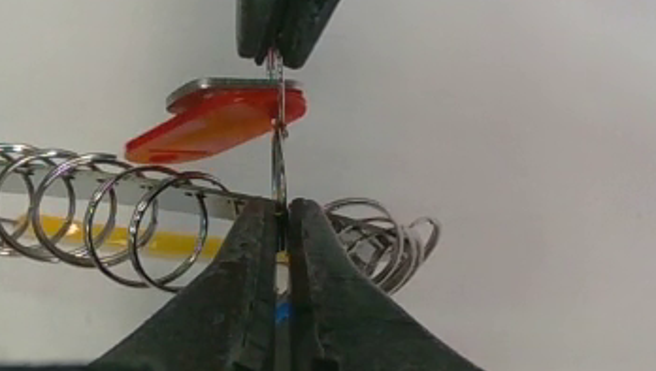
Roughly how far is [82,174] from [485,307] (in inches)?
10.77

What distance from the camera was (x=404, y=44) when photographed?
1.297ft

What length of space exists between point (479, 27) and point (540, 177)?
8.6 cm

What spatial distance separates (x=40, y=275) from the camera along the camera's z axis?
0.274m

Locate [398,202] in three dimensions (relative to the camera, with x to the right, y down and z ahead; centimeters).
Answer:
(3.2, 0.7, 37.3)

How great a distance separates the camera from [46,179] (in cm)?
14.8

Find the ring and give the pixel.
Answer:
[278,157]

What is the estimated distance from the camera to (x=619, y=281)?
45.3 cm

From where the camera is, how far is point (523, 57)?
1.463 feet

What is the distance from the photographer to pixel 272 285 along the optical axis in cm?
10.8

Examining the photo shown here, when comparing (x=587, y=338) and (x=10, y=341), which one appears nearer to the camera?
(x=10, y=341)

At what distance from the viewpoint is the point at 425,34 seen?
1.329ft

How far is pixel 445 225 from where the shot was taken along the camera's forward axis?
0.387m

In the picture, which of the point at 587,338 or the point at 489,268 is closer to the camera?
the point at 489,268

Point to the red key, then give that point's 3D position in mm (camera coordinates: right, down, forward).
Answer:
(217, 125), at (-21, -12, 153)

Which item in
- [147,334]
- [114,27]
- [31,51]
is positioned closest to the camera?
[147,334]

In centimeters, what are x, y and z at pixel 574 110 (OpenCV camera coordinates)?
(13.9, -4.3, 46.3)

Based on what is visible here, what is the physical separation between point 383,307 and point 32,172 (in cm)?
9.2

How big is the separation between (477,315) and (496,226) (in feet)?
0.154
